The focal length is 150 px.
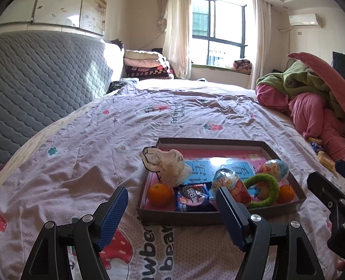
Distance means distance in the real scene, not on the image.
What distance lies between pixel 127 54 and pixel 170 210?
1905mm

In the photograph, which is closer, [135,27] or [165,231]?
[165,231]

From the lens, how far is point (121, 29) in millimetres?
1800

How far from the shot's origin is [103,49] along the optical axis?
1.078 meters

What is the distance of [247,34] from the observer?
252.0 cm

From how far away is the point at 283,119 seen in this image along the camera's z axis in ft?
2.159

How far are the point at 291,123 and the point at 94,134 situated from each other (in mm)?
937

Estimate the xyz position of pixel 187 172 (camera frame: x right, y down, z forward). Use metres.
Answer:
(0.026, 0.056, 0.249)

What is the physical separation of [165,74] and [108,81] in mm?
853

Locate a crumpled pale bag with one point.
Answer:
[168,166]

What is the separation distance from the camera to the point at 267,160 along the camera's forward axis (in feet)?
1.043

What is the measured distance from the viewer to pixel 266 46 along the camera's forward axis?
206.4 cm

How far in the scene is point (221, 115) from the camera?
2.016 ft

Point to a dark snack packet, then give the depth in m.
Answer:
(193,197), 0.204 m

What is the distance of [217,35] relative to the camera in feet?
8.961

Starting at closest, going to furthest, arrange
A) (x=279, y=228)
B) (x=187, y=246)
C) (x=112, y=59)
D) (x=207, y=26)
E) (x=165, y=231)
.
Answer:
1. (x=279, y=228)
2. (x=187, y=246)
3. (x=165, y=231)
4. (x=112, y=59)
5. (x=207, y=26)

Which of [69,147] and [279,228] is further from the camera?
[69,147]

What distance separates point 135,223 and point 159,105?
1.854ft

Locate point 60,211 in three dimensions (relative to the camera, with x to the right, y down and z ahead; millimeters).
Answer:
(-191, 116, 172)
